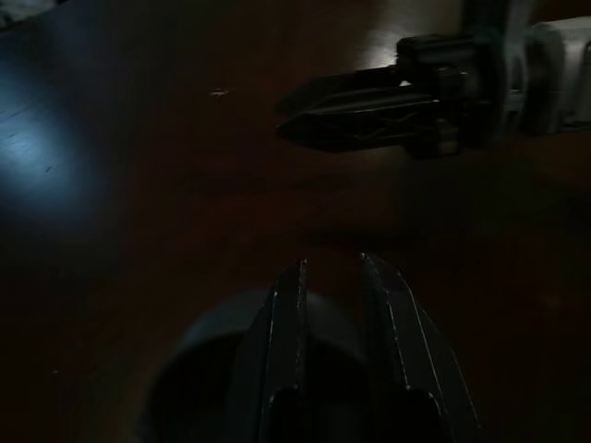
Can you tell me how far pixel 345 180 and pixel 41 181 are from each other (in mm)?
226

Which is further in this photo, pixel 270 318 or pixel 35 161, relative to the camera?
pixel 35 161

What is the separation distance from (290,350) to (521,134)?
199 millimetres

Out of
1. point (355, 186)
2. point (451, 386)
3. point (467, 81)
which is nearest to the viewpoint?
point (451, 386)

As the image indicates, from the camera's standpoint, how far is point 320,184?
267mm

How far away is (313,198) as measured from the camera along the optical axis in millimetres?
260

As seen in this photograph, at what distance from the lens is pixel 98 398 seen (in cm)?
18.5

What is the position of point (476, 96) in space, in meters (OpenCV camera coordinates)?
(0.090, -0.062, 0.189)

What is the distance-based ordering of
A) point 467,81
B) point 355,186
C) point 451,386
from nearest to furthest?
point 451,386 → point 467,81 → point 355,186

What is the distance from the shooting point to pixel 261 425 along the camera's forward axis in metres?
0.063

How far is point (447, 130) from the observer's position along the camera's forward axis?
0.634 feet

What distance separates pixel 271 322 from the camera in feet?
0.261

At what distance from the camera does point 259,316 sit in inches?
3.27

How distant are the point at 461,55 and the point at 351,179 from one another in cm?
10.5

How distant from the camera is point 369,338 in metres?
0.084

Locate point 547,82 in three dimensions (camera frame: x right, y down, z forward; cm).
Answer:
(12.3, -6.8, 18.5)

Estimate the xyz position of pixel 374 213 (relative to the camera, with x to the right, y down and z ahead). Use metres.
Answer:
(0.050, -0.005, 0.248)

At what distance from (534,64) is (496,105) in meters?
0.026

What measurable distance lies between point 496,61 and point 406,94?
4.5 centimetres

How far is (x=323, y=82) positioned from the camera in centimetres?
20.8

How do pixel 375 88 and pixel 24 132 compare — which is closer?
pixel 375 88

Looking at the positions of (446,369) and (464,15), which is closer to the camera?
(446,369)
